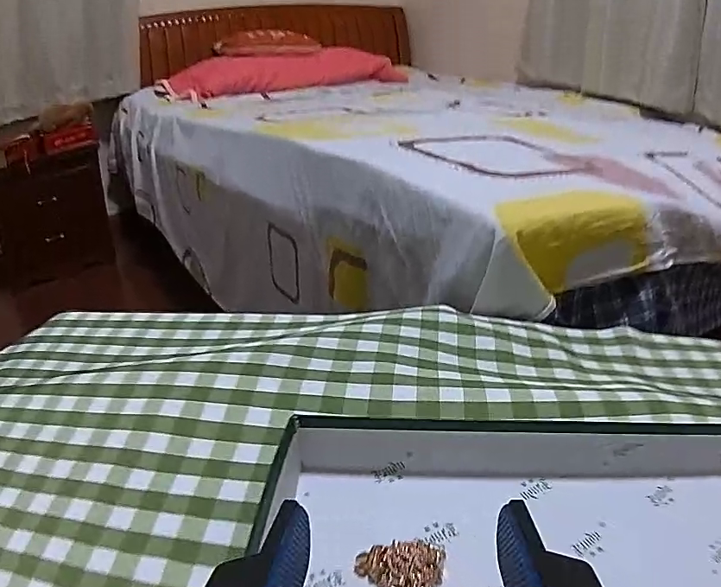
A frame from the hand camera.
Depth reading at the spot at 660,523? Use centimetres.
Approximately 22.1 cm.

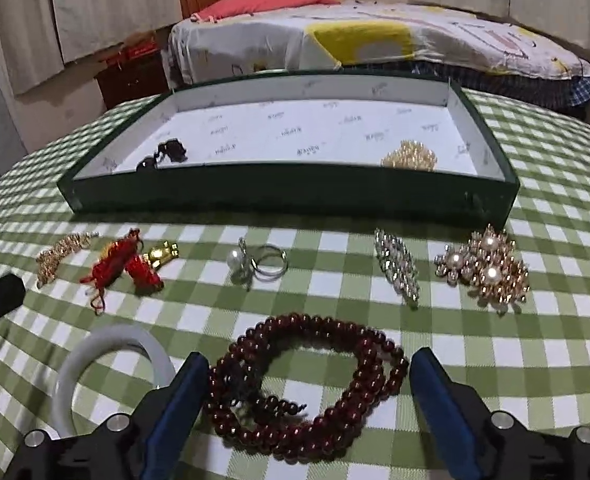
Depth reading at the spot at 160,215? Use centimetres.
Approximately 21.1 cm.

